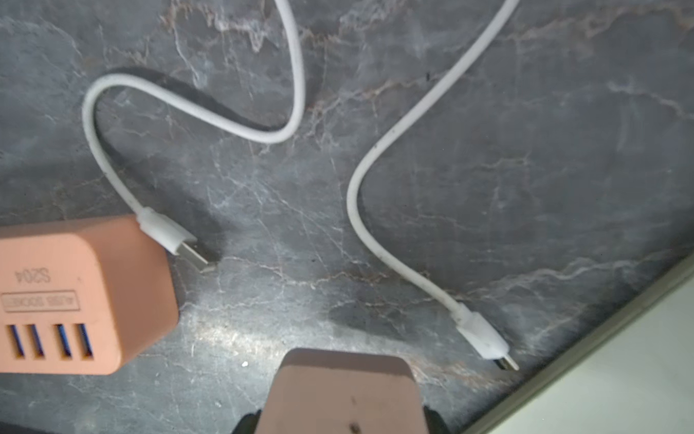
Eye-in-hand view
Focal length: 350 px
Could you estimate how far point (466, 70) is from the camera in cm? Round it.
11 cm or so.
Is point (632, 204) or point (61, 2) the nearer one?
Point (632, 204) is nearer the lens.
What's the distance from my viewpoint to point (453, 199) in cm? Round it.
The camera is 12 cm from point (453, 199).
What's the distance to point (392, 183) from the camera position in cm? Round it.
12 cm.
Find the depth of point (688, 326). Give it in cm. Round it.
10 cm or so.
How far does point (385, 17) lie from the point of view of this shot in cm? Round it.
11 cm.
